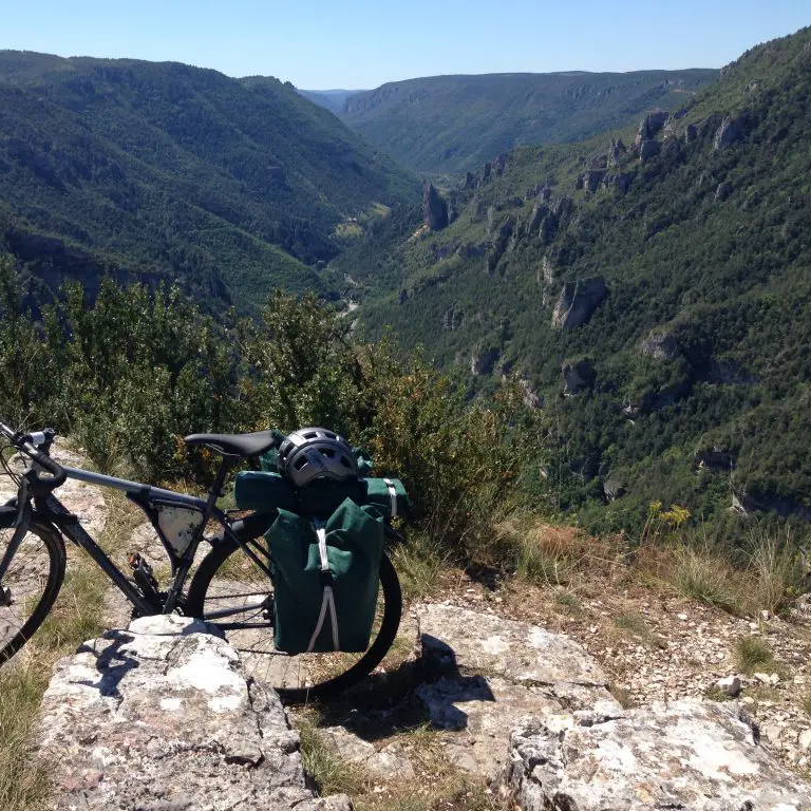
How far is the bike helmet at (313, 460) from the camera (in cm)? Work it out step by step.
Opposite edges: (277, 458), (357, 458)
Physical size ≈ 38.5 cm
Size in pixels = 357 − 277 = 80 px
Focal length ≈ 690 px
Depth = focal length × physical size / size in pixels = 690 × 38.5 / 80 = 332.1 cm
